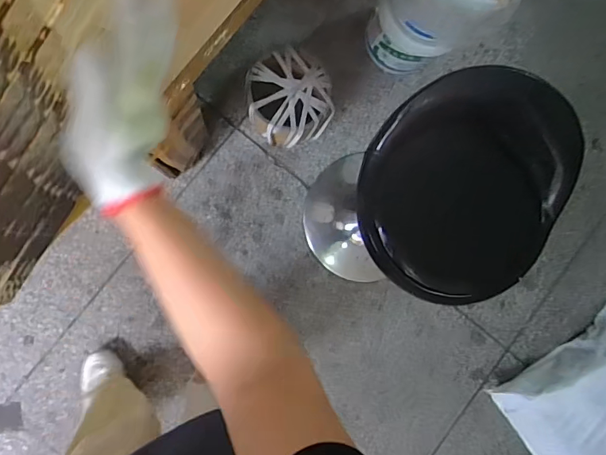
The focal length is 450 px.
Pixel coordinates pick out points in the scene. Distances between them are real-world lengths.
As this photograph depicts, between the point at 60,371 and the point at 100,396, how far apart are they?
205mm

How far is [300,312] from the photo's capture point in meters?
1.276

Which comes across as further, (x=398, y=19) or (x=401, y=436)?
(x=401, y=436)

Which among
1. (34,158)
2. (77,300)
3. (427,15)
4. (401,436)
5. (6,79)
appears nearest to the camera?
(6,79)

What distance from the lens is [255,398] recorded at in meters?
0.358

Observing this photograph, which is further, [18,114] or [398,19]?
[398,19]

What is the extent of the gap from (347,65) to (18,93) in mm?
1155

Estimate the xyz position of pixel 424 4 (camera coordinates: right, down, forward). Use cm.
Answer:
(26.6, -48.9, 99.1)

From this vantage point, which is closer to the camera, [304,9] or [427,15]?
[427,15]

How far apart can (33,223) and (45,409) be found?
1033 millimetres

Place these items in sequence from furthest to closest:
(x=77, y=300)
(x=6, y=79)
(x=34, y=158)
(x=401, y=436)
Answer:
(x=401, y=436)
(x=77, y=300)
(x=34, y=158)
(x=6, y=79)

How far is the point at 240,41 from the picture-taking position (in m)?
1.255

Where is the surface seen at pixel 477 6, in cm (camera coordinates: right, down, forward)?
(34.7, -44.1, 90.0)

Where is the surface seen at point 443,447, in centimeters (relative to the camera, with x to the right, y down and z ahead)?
(42.8, 66.9, 136.6)

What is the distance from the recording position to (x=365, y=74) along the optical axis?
132.3cm

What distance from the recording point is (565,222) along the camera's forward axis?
1502 mm

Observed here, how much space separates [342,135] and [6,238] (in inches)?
41.56

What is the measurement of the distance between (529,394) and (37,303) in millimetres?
1384

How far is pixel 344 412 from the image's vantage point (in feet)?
4.367

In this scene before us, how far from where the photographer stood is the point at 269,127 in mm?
1129

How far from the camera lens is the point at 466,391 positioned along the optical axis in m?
1.372

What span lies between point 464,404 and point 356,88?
39.87 inches

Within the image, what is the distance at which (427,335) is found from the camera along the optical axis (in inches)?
53.39
